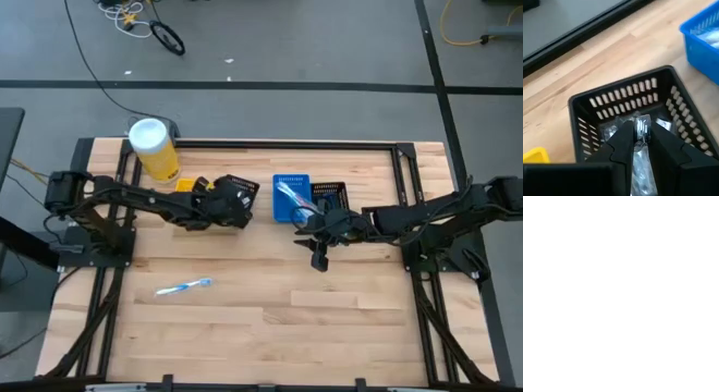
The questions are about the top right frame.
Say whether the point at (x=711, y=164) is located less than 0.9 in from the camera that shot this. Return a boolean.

false

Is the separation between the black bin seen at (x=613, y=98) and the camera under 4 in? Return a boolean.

false

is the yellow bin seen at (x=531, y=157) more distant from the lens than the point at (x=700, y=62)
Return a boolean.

false

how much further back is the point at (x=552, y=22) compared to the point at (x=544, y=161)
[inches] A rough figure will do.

62

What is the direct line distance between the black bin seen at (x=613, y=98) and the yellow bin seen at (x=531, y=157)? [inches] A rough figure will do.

4

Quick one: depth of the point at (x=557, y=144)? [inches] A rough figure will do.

8

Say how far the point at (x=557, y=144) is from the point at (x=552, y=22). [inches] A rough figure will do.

71

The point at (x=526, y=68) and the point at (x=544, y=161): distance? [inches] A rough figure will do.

7

